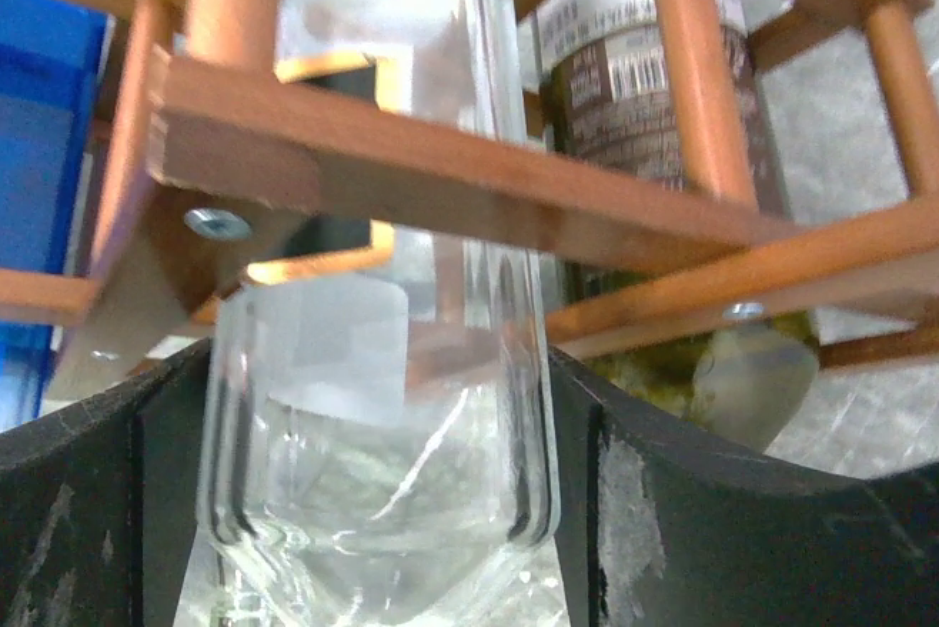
To line up with the bottle at (x=729, y=377), the gripper should sidestep right.
To align with the gripper, the rack at (x=896, y=263) must be shifted in the image frame to the left.
toward the rack at (x=896, y=263), the camera-relative depth direction for the bottle at (x=729, y=377): closer
